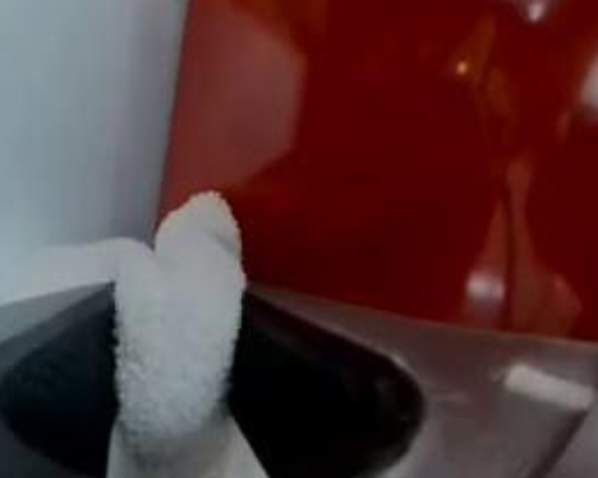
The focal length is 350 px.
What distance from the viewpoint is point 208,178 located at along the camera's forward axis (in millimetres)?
120

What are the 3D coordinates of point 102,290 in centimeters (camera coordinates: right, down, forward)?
(-4.9, 1.6, 8.5)

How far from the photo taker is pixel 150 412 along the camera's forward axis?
0.097 metres

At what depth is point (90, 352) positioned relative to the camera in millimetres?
78

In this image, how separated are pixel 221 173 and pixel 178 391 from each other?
7.0 cm

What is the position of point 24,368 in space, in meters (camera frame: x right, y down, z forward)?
(-0.047, 0.029, 0.054)

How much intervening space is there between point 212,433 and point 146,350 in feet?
0.123

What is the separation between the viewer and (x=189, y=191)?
0.123 m

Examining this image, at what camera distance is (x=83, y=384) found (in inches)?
3.04

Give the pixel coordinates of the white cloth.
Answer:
[178,315]

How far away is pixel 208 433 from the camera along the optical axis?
107 mm

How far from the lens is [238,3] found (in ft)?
0.312

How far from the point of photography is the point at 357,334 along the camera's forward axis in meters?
0.076
